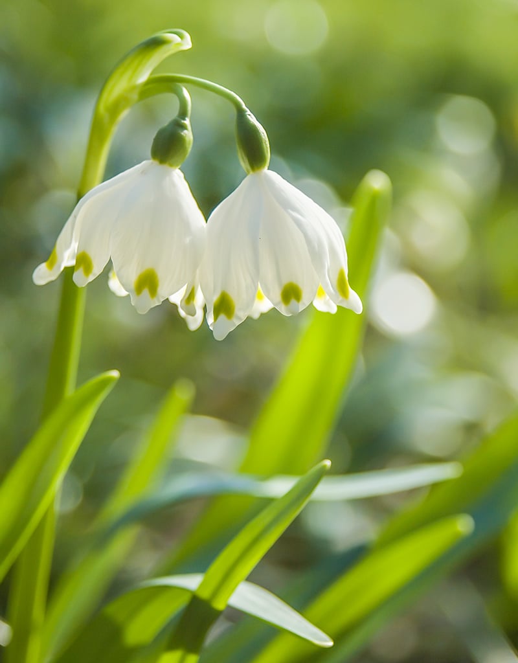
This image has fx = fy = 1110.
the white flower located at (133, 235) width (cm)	2.4
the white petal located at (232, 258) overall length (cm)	2.2
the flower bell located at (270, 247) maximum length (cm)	2.7
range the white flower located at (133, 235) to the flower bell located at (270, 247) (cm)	1.8
